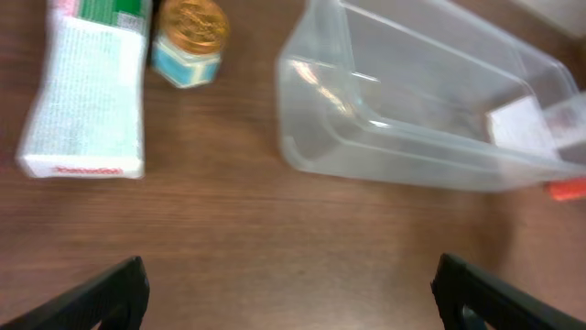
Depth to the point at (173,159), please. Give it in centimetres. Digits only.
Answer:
19.6
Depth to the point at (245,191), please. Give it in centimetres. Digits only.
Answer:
21.3
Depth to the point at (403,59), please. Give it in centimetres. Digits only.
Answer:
28.7
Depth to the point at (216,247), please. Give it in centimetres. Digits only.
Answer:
19.1
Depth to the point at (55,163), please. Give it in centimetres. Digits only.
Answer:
14.2
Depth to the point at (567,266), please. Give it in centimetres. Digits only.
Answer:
38.9
